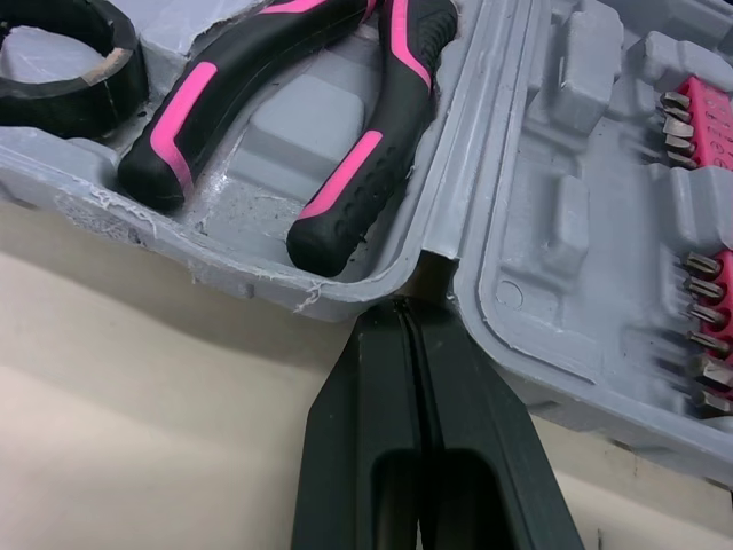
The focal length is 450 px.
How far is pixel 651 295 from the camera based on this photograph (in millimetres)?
116

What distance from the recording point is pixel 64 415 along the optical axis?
81 millimetres

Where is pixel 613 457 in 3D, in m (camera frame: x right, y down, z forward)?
(0.057, 0.042, 0.100)

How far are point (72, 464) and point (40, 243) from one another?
0.05 meters

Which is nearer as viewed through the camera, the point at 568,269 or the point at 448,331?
the point at 448,331

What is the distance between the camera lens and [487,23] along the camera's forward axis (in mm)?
139

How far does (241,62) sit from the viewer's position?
0.345 feet

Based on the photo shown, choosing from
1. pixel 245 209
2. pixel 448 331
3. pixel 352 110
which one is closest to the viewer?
pixel 448 331

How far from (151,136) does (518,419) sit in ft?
0.27

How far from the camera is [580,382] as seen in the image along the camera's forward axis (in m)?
0.08

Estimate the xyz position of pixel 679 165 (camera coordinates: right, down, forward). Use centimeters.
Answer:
(9.9, -3.3, 13.8)

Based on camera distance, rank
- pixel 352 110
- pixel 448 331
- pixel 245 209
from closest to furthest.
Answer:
pixel 448 331 < pixel 245 209 < pixel 352 110

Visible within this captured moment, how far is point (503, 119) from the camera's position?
0.376ft

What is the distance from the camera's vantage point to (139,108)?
4.15 inches

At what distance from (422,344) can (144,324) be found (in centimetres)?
5.6

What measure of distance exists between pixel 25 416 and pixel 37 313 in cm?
2.0

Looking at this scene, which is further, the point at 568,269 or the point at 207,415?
the point at 568,269

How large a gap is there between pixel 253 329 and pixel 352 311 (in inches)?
0.96

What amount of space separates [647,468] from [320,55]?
0.14 metres

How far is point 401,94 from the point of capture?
108 mm

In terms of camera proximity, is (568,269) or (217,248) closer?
(217,248)

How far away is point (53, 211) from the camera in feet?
0.29

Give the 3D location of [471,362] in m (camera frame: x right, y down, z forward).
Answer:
(0.017, 0.014, 0.071)
